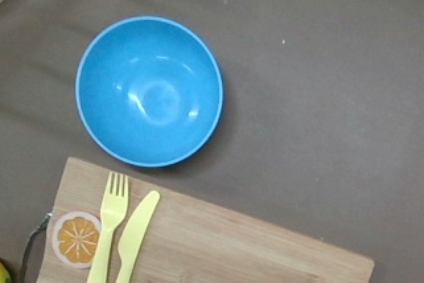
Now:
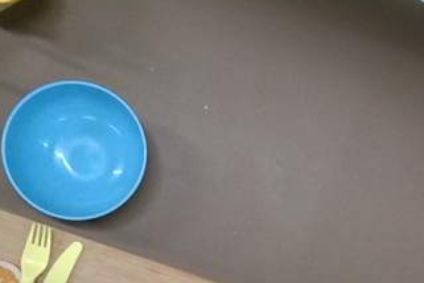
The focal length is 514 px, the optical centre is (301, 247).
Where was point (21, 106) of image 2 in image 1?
[93, 47]
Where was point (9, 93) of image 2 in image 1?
[81, 36]
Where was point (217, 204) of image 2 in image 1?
[297, 148]
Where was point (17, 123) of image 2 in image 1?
[90, 66]
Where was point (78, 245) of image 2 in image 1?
[155, 194]
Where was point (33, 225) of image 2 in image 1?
[110, 174]
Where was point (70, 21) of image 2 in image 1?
out of view
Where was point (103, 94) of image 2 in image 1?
[176, 30]
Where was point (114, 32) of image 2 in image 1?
out of view
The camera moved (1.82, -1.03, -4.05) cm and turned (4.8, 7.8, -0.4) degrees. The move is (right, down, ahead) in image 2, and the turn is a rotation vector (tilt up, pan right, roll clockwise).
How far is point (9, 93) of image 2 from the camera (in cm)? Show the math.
Same point in image 1: (81, 36)
Lens distortion: small
With the camera's turn undone = (81, 36) rotated by (-4.8, -7.8, 0.4) degrees = (3, 70)
Parallax in y = 70 − 93 = -23 px
Pixels from centre = 70 − 247 = -177 px
Depth = (focal length × move down − pixels from centre × move ahead) ÷ parallax = (514 × (-1.03) − (-177) × (-4.05)) ÷ (-23) = (-529.42 − 716.85) ÷ (-23) = -1246.27 ÷ (-23) = 54.2 cm
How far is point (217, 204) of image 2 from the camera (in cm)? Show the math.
Same point in image 1: (297, 148)
Lens distortion: small
With the camera's turn undone = (297, 148) rotated by (-4.8, -7.8, 0.4) degrees = (228, 191)
Parallax in y = 191 − 204 = -13 px
Pixels from centre = 191 − 247 = -56 px
Depth = (focal length × move down − pixels from centre × move ahead) ÷ parallax = (514 × (-1.03) − (-56) × (-4.05)) ÷ (-13) = (-529.42 − 226.8) ÷ (-13) = -756.22 ÷ (-13) = 58.2 cm
